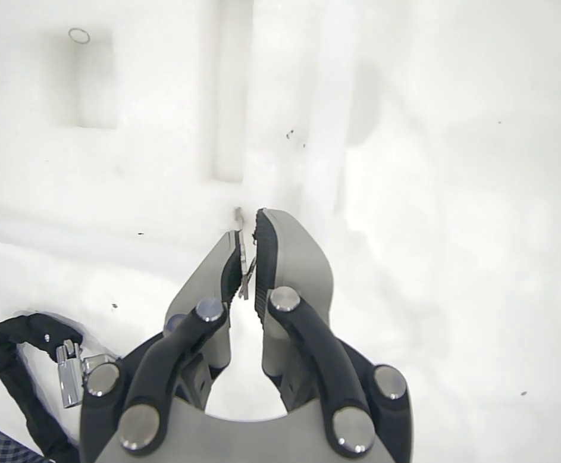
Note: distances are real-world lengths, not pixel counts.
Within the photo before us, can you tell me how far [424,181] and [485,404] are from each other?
0.17m

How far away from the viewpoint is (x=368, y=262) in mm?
179

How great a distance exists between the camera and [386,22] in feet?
0.45

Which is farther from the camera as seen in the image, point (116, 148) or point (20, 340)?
point (20, 340)

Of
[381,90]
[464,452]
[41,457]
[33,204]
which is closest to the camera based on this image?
[381,90]

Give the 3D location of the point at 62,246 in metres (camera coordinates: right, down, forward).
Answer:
(-0.147, 0.010, 0.176)

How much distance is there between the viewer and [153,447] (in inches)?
2.01

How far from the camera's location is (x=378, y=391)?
0.07 m

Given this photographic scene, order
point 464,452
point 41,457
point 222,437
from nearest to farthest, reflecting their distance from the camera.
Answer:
point 222,437 → point 464,452 → point 41,457

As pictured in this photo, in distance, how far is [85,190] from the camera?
15.9 cm

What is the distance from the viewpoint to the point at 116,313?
0.732 ft

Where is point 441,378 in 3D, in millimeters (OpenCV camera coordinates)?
(109, 100, 195)

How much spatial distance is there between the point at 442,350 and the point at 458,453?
0.10 metres

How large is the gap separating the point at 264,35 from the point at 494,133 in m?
0.12

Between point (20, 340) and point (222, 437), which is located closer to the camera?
point (222, 437)

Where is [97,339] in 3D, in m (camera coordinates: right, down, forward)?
(-0.164, 0.097, 0.236)

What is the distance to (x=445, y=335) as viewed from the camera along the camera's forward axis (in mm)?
185

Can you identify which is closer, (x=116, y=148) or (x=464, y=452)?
(x=116, y=148)

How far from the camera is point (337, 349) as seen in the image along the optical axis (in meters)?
0.07

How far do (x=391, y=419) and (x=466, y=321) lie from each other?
14.9 centimetres

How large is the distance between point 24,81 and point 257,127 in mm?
141

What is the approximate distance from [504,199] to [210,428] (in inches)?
6.94

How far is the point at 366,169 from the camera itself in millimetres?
161
